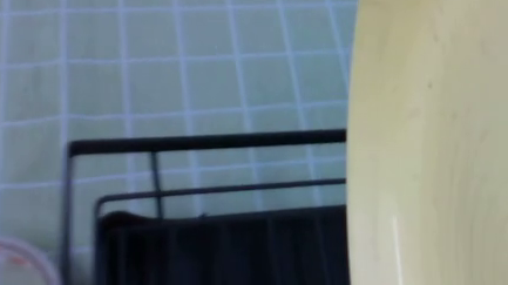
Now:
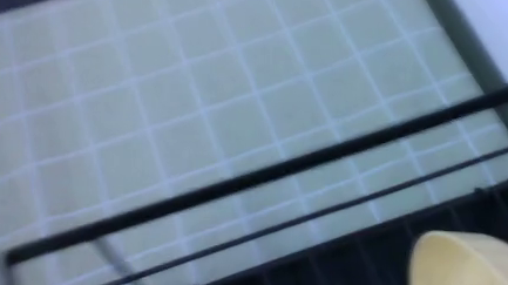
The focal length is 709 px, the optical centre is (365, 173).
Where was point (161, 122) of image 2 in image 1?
[195, 55]
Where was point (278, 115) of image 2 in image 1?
[306, 80]
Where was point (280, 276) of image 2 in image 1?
[280, 227]
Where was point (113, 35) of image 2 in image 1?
out of view
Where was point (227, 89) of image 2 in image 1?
[263, 42]
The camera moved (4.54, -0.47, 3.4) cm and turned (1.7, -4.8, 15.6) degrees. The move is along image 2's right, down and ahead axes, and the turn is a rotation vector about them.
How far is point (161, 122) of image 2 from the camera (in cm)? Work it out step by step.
Match in image 1: (195, 55)
Lens distortion: small
Without the rotation = (195, 55) rotated by (-1.7, 4.8, -15.6) degrees = (235, 119)
Parallax in x = 235 - 161 = 74 px
Pixels from centre = 235 - 365 = -130 px
Depth = (focal length · move right - pixels from centre · move ahead) / parallax = (709 · 4.54 - (-130) · 3.4) / 74 = (3218.86 - (-442)) / 74 = 3660.86 / 74 = 49.5 cm
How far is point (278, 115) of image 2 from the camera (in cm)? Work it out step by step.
Match in image 1: (306, 80)
Lens distortion: small
Without the rotation = (306, 80) rotated by (-1.7, 4.8, -15.6) degrees = (345, 113)
Parallax in x = 345 - 278 = 67 px
Pixels from centre = 345 - 365 = -20 px
Depth = (focal length · move right - pixels from centre · move ahead) / parallax = (709 · 4.54 - (-20) · 3.4) / 67 = (3218.86 - (-68)) / 67 = 3286.86 / 67 = 49.1 cm
